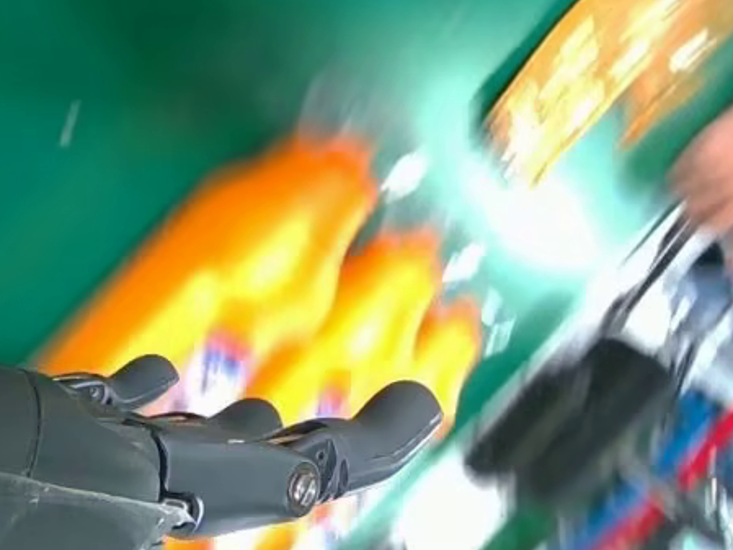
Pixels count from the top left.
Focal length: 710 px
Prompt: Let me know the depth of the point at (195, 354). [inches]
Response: about 10.4 inches

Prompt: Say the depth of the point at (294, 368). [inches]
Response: about 13.7 inches

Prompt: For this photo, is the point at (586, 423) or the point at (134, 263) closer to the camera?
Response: the point at (134, 263)

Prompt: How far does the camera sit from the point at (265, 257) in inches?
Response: about 10.7 inches

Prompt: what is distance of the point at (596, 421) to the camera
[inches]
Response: about 34.2 inches

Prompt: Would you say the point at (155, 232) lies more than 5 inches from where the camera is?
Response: yes

